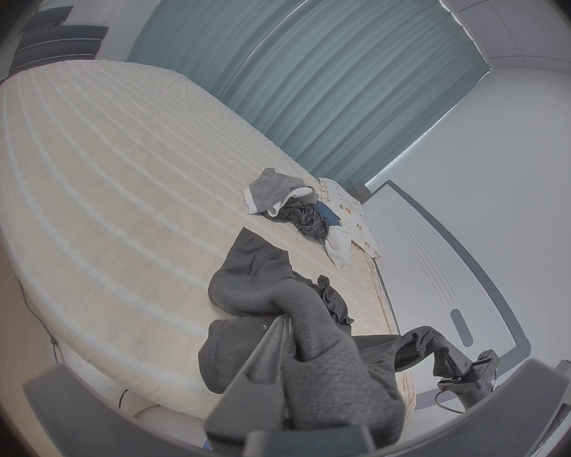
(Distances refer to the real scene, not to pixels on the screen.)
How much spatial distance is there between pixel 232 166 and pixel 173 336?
0.55 m

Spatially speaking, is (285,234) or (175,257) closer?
(175,257)

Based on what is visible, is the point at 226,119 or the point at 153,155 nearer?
the point at 153,155

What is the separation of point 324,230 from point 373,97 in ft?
4.92

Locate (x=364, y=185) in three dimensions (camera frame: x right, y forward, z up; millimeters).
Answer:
(818, 1628, 451)

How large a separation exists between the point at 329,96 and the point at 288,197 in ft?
4.56

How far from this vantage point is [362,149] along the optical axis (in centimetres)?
150.5

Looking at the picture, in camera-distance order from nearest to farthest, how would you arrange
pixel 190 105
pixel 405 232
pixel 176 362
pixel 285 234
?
pixel 176 362
pixel 285 234
pixel 190 105
pixel 405 232

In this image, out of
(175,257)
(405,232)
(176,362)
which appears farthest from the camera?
(405,232)

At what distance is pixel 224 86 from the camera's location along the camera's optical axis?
1301 millimetres

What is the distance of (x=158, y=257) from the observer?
0.24 meters

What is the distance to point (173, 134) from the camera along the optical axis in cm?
46.1

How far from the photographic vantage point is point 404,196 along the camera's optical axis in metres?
1.04

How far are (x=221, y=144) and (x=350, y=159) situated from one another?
135.4 centimetres

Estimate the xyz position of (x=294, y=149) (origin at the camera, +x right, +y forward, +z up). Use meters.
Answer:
(0.080, 1.602, 0.781)

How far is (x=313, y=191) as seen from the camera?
0.59 meters

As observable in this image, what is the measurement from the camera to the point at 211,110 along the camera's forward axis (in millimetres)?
840

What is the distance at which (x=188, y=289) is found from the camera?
0.24 meters

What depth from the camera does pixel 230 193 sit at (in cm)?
48.2

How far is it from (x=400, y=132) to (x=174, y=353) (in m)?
2.06

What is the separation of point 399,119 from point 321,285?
5.764 ft

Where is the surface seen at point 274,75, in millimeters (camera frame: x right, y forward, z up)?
(-115, 1225, 1385)

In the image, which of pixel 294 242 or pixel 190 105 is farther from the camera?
pixel 190 105
